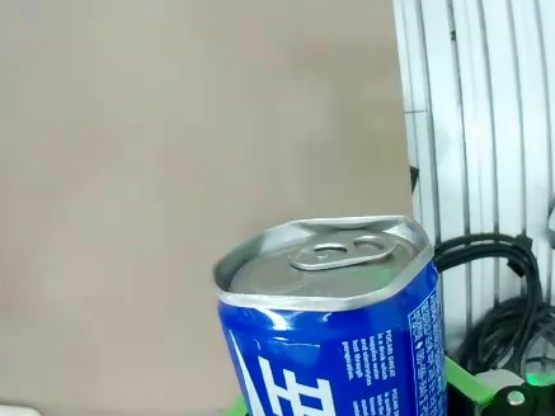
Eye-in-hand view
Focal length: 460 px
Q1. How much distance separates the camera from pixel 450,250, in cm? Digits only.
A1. 42.2

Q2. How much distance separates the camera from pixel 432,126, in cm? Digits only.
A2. 40.2

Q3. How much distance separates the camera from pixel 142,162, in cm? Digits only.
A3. 32.2

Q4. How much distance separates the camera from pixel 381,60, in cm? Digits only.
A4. 28.6

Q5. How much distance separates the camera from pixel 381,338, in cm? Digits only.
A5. 8.3

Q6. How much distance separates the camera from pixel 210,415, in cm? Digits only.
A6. 35.5

